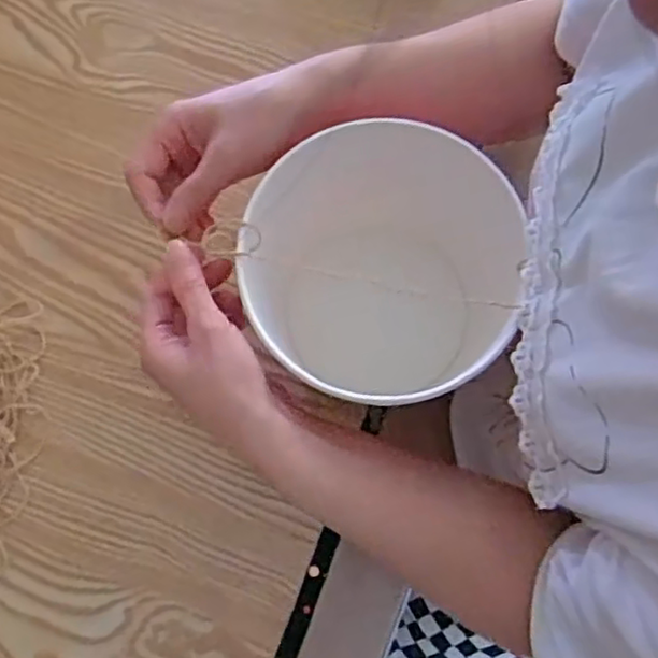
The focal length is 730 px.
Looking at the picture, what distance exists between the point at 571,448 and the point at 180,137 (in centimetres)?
27.4

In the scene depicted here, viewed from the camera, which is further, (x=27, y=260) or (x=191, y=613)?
(x=27, y=260)

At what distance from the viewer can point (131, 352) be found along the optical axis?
535 mm

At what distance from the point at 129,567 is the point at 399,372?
22.7 cm

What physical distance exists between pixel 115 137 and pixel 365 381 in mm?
275

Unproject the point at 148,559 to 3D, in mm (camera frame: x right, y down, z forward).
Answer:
(-122, 156, 496)

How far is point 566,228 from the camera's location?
367 millimetres

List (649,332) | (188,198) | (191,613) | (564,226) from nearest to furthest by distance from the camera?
(649,332), (564,226), (188,198), (191,613)

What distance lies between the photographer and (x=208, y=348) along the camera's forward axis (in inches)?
15.43

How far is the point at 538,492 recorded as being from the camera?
378 millimetres

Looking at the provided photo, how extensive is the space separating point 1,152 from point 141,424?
0.245 m

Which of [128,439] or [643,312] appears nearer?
[643,312]

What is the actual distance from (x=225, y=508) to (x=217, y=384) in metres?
0.148

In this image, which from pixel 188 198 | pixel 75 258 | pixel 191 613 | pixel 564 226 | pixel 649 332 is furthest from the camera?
pixel 75 258

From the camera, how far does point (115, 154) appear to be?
57.1 cm

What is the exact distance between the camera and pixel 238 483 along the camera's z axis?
50.9 centimetres

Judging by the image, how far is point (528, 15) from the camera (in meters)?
0.475

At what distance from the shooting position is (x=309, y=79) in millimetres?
432

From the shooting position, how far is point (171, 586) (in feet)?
1.614

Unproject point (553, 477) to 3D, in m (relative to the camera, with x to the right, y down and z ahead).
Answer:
(0.111, 0.074, 0.364)

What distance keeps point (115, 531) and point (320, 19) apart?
42.7 centimetres

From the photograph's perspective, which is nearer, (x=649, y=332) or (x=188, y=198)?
(x=649, y=332)

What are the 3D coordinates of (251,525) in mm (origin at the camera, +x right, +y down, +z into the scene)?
(-54, 135, 502)
